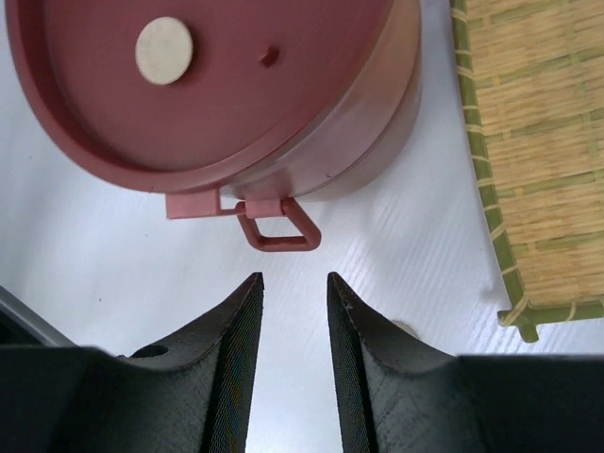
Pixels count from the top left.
- Along the viewing direction, how far away is the spot at (x=413, y=246)? Answer in a sentence.
- I'd estimate 24.9 centimeters.
- Which is at less depth: the spot at (x=54, y=228) or the spot at (x=455, y=161)? Answer in a sentence.
- It looks like the spot at (x=455, y=161) is nearer.
- Give the 3D distance separating the spot at (x=54, y=228) and the spot at (x=578, y=43). Tell me briefly.
- ~44.8 centimeters
